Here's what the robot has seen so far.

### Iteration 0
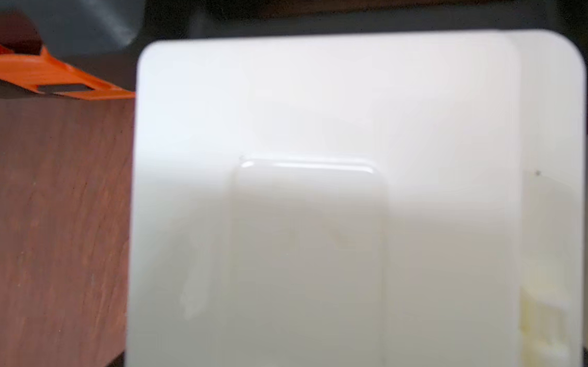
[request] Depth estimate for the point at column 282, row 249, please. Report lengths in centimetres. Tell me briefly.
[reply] Depth: 7.2 centimeters.
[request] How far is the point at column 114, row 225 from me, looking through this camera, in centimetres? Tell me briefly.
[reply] 19.3 centimeters or so.
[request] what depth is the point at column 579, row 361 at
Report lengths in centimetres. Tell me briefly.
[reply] Close to 6.6 centimeters.

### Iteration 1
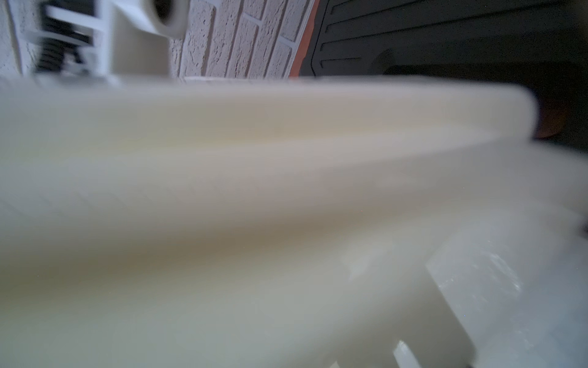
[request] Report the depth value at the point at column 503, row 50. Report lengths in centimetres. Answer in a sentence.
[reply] It's roughly 10.4 centimeters from the lens.
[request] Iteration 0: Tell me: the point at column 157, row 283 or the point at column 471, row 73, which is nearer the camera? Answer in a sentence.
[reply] The closer one is the point at column 471, row 73.
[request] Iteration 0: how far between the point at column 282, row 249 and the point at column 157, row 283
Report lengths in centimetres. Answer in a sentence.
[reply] That's roughly 2.9 centimeters.

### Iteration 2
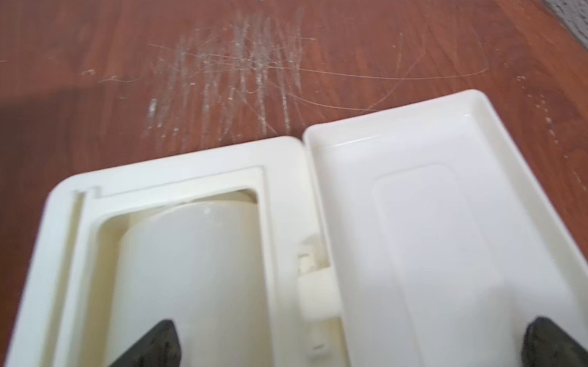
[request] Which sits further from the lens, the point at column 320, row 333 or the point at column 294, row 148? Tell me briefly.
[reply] Farther: the point at column 294, row 148
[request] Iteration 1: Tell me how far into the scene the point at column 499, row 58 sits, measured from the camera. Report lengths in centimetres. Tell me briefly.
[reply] Around 10.6 centimeters.
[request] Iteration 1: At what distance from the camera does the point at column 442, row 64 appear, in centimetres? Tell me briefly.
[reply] Looks like 12.8 centimeters.
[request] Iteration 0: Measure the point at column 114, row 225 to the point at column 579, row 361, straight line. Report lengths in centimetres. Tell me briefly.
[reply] Just about 19.2 centimeters.
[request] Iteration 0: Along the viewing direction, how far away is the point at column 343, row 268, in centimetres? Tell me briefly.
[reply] Looks like 6.8 centimeters.
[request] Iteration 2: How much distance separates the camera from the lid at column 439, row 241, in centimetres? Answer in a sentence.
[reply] The depth is 12.3 centimeters.
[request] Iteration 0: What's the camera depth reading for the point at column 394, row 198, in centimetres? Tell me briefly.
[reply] 6.4 centimeters from the camera.
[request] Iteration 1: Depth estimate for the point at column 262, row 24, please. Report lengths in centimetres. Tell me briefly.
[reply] Roughly 47.7 centimeters.
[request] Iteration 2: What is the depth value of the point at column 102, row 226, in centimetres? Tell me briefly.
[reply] About 13.4 centimeters from the camera.
